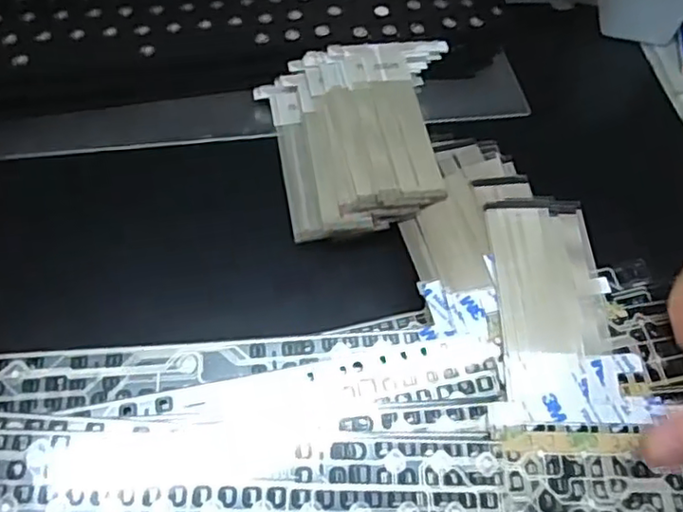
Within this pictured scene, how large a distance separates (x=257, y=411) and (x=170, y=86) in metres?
0.214

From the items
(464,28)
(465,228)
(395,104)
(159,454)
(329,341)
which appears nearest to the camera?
(159,454)

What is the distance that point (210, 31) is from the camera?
1.285ft

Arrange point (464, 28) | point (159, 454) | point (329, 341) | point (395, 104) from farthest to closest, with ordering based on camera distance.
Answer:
point (464, 28) → point (395, 104) → point (329, 341) → point (159, 454)

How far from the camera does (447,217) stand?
33.0 cm

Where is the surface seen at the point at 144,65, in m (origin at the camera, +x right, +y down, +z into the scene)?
(-0.120, -0.116, 0.380)

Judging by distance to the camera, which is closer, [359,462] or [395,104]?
[359,462]

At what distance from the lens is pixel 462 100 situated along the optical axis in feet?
1.365

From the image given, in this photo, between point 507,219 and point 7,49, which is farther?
point 7,49

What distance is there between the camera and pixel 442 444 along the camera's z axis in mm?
264

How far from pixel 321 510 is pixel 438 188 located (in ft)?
0.577

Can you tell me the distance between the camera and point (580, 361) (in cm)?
28.4

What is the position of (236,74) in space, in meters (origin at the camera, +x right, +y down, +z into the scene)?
(-0.064, -0.112, 0.384)

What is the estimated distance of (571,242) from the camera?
312 mm

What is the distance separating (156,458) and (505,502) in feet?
0.459

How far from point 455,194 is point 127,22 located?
23.2 cm

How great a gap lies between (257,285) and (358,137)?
0.332 feet

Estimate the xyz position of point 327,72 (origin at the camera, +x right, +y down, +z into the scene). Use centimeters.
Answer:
(-0.8, -11.1, 37.5)

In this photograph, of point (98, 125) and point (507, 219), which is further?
point (98, 125)

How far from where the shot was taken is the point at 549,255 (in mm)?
308

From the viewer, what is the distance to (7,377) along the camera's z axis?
0.274 meters

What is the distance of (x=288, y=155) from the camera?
14.43 inches

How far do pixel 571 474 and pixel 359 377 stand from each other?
3.79 inches
